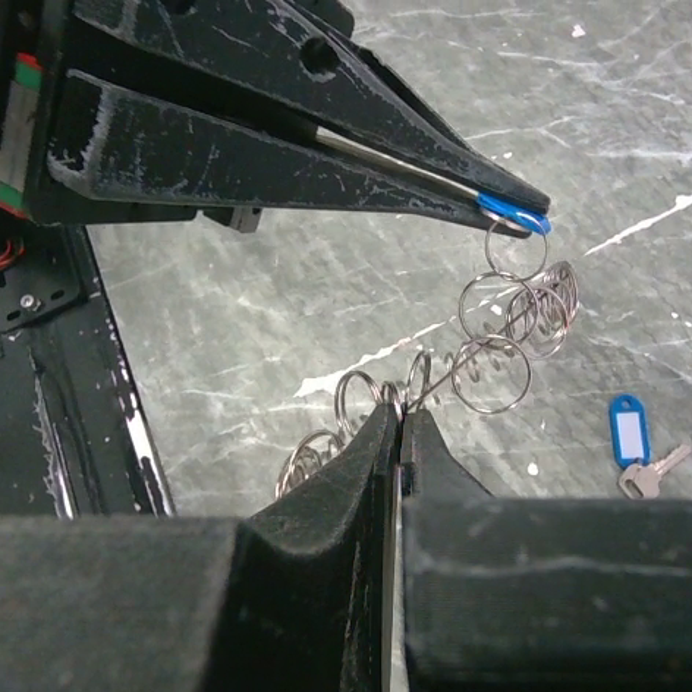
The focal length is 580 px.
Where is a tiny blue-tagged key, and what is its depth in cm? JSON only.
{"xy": [626, 411], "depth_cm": 37.6}
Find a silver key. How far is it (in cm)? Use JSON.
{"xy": [639, 480], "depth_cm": 36.1}
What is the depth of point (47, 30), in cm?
10.1
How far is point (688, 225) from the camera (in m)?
0.416
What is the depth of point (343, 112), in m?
0.134
